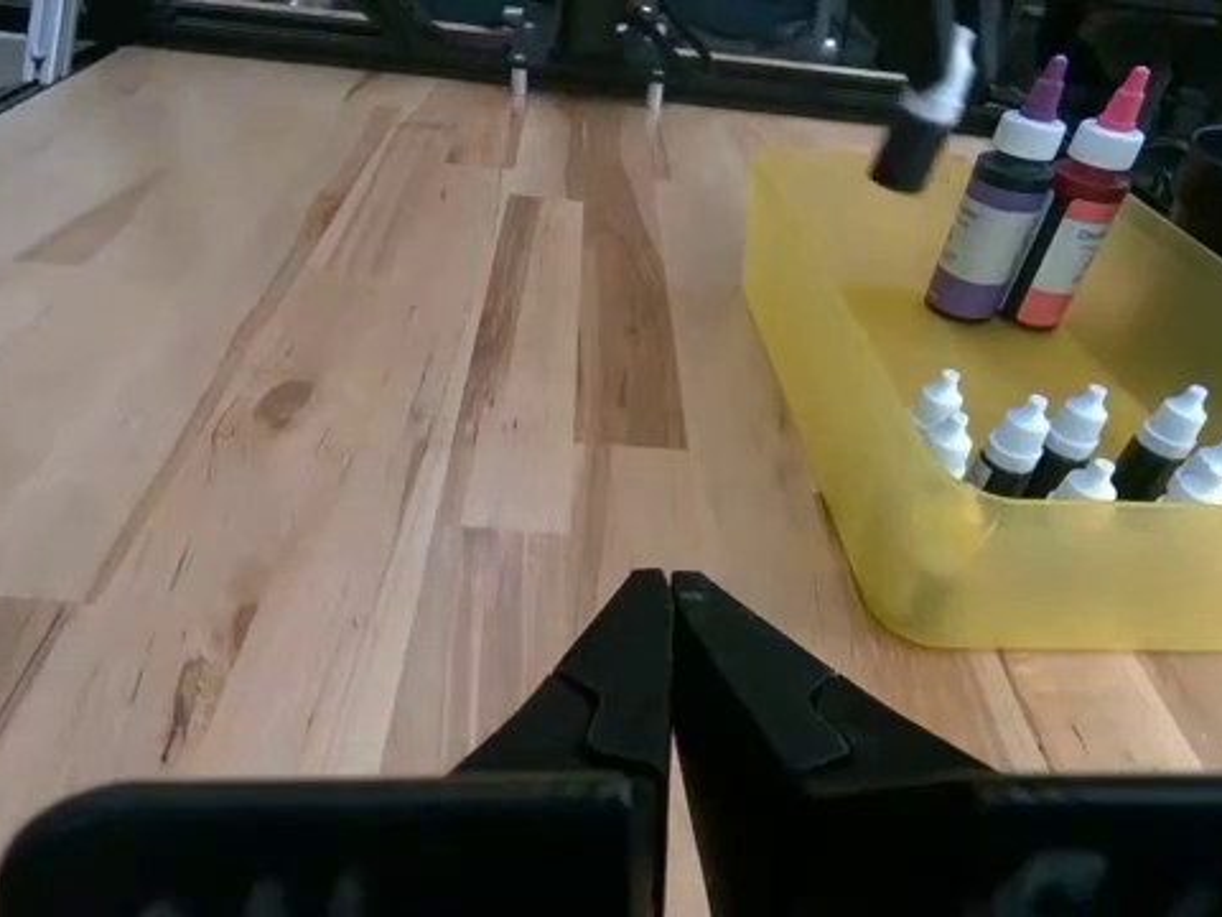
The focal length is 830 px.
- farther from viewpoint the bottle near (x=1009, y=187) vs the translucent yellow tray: the bottle
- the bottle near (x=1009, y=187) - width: 3.7 cm
